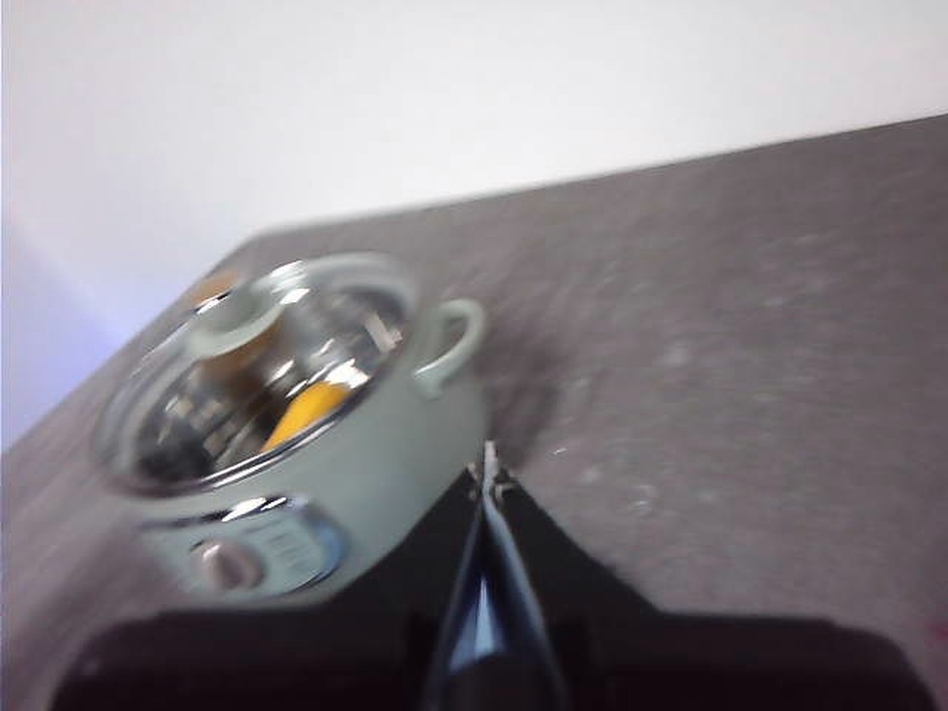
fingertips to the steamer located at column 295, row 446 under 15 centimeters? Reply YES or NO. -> NO.
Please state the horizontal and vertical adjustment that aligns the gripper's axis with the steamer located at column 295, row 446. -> Left by 10.3 centimeters; down by 10.6 centimeters.
